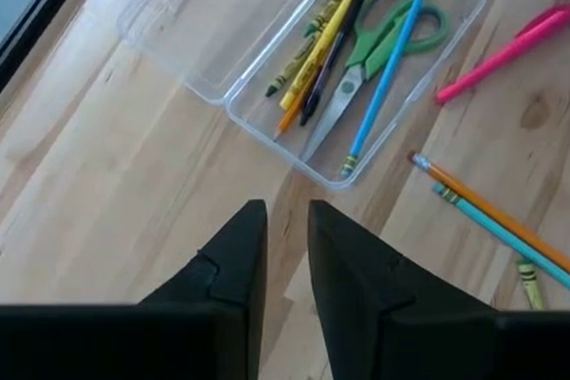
is the blue pencil at (383, 79) more right than the gripper fingers -> yes
Looking down the gripper's axis, how far ahead of the tips is the blue pencil at (383, 79) in millimetres? -> 271
